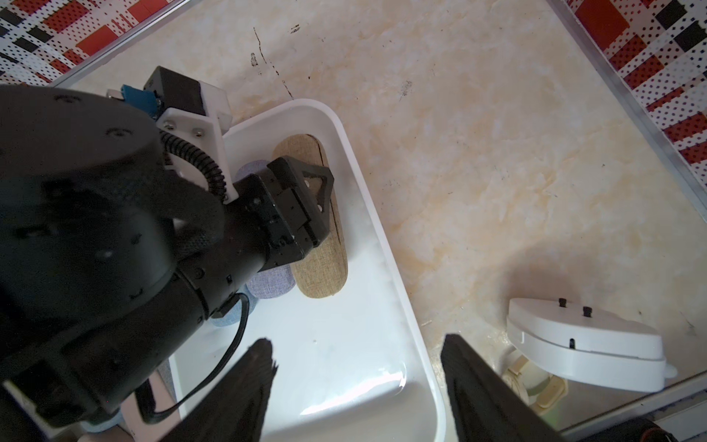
How far are the pincers' tips from the white tray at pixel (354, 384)? Use a full sentence.
The white tray sits 23.1 cm from the gripper's fingertips.
